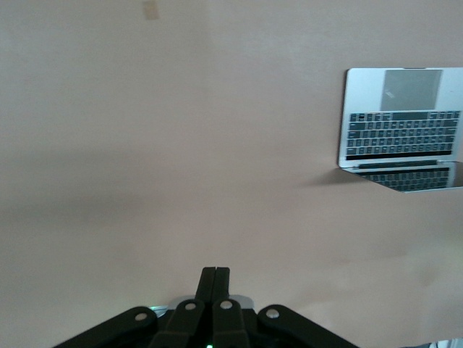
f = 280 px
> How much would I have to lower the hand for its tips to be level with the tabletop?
about 436 mm
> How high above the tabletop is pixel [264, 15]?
about 0 mm
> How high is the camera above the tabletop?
about 574 mm
